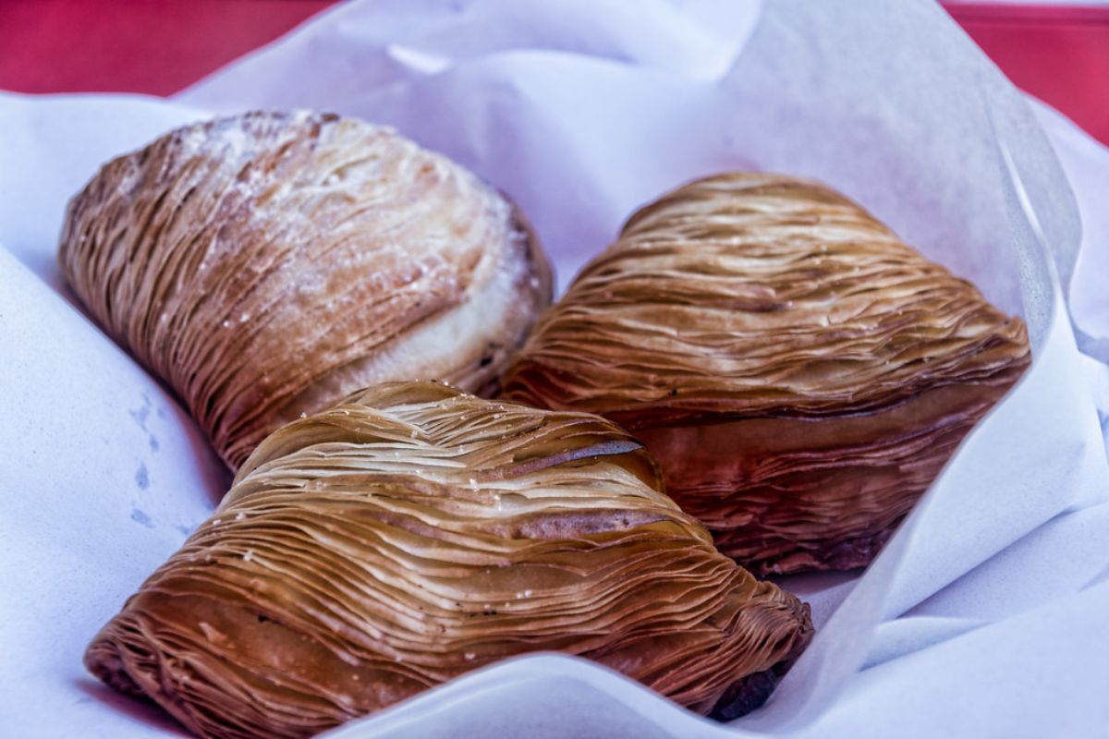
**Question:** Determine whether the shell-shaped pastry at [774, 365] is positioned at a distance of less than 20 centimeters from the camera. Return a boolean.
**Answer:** False

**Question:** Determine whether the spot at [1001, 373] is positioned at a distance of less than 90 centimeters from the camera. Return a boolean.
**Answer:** True

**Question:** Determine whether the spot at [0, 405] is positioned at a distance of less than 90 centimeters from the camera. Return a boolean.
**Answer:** True

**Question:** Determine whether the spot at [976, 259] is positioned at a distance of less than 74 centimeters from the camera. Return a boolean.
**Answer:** True

